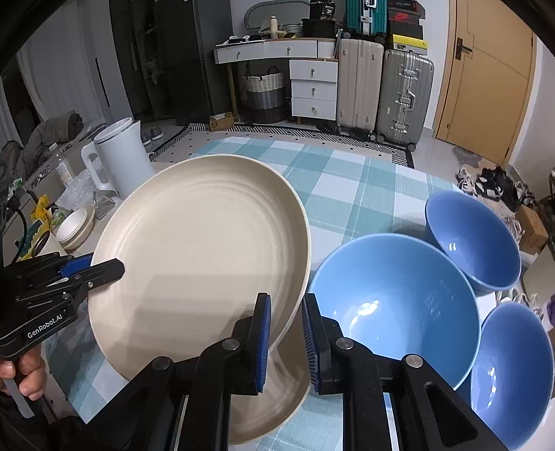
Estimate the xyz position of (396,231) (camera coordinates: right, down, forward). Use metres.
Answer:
(0.205, 0.007, 0.355)

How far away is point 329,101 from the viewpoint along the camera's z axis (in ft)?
5.42

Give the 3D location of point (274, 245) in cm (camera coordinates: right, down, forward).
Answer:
(-0.2, 1.5, 16.7)

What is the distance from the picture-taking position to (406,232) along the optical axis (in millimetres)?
352

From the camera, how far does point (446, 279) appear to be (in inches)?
7.93

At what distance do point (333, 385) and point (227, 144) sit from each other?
65.0 centimetres

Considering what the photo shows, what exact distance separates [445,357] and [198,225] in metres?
0.28

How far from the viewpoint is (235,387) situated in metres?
0.06

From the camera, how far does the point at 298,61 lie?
1483 mm

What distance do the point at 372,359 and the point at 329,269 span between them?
6.06 inches

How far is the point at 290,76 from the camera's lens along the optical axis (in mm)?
1610

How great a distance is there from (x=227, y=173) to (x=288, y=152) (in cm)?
39.2

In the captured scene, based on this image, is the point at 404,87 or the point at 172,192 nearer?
the point at 172,192

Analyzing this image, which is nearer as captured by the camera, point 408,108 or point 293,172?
point 293,172

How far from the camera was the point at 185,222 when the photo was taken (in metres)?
0.19

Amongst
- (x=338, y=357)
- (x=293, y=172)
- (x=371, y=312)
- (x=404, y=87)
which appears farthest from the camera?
(x=404, y=87)

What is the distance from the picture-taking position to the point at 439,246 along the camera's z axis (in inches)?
8.70

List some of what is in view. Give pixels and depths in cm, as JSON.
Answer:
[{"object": "large cream plate", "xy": [198, 255], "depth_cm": 17.5}, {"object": "white kettle", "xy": [123, 154], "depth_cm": 56.2}]
